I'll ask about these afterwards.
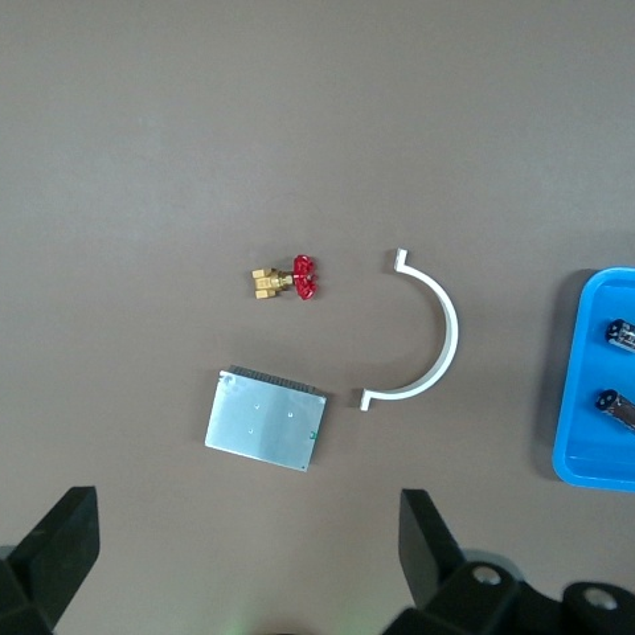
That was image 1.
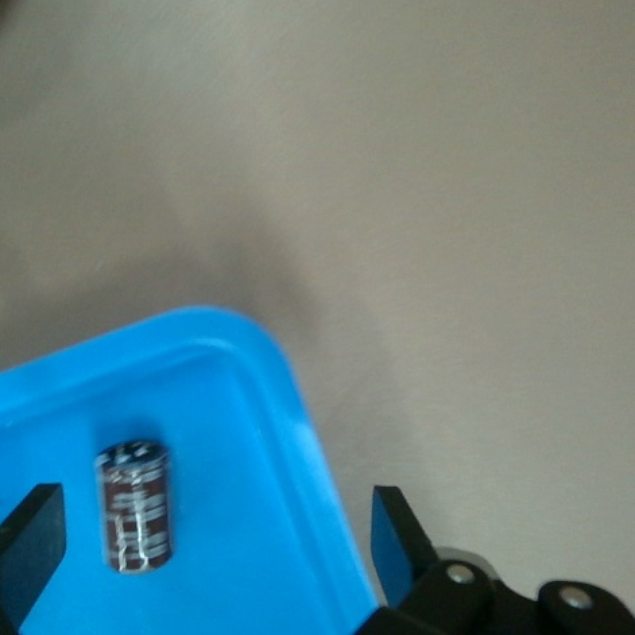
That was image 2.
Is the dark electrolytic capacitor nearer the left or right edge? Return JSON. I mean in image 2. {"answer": "left"}
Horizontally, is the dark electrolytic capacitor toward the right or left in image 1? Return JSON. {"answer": "right"}
